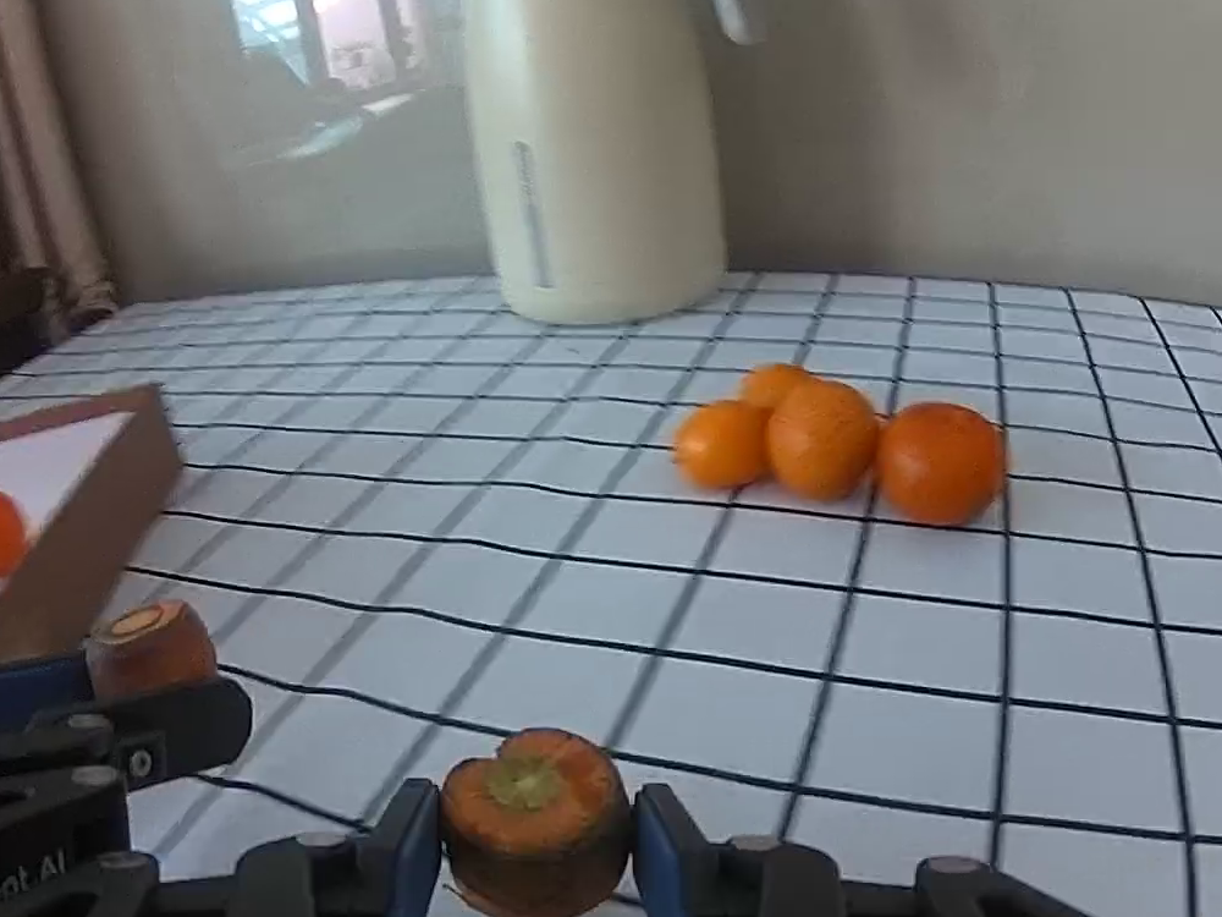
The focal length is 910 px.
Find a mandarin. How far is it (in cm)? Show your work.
Pixel: (719, 444)
Edges: (673, 445), (765, 445)
Size in the image = 765 - 673 = 92 px
Actual size: about 3.2 cm
Distance from the camera = focal length * actual size / size in the image = 910 * 3.2 / 92 = 31.7 cm
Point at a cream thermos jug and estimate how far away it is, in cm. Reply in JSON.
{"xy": [583, 53], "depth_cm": 39.5}
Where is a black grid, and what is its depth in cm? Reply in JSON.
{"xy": [1215, 682], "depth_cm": 19.3}
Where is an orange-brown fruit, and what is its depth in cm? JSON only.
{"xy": [942, 461], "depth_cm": 25.6}
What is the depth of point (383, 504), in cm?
34.5
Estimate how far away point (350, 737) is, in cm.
23.7
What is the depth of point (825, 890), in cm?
8.4
